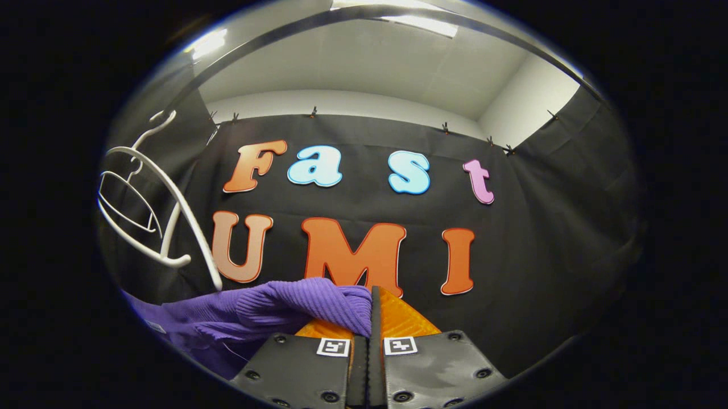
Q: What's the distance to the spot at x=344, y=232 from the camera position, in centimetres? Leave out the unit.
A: 65.5
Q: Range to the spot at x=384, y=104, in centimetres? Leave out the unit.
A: 174.5
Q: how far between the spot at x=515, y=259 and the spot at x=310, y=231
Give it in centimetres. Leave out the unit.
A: 94.8
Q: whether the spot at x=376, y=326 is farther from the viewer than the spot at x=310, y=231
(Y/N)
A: N
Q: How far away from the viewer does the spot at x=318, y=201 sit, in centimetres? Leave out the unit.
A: 71.5
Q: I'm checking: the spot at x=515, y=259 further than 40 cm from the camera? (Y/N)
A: Y
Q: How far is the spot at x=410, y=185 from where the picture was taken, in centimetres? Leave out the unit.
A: 74.9
